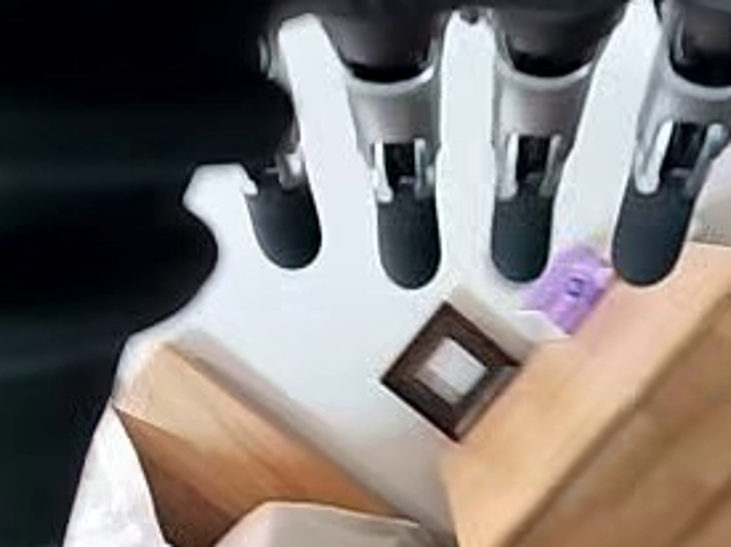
In this picture, how far from the camera is the spot at pixel (530, 314)?
a: 97.3 centimeters
b: 11.6 centimeters
c: 23.5 centimeters
d: 47.9 centimeters
Answer: a
which one is more distant the spot at pixel (410, 341) or the spot at pixel (373, 51)
a: the spot at pixel (373, 51)
b: the spot at pixel (410, 341)
Answer: b
camera to the spot at pixel (288, 423) distance pls
a: 32.9 centimeters
b: 18.9 centimeters
c: 57.1 centimeters
d: 99.1 centimeters
Answer: d
which of the spot at pixel (620, 322) and the spot at pixel (158, 455) does the camera see from farther away
a: the spot at pixel (620, 322)
b: the spot at pixel (158, 455)
Answer: b
What distance separates the spot at pixel (620, 322) from the spot at pixel (410, 341)?
a: 26.0 centimeters
b: 56.0 centimeters
Answer: a
Camera distance of the spot at pixel (620, 412)?
a: 199.6 centimeters
b: 41.2 centimeters
c: 69.8 centimeters
d: 118.0 centimeters
Answer: c
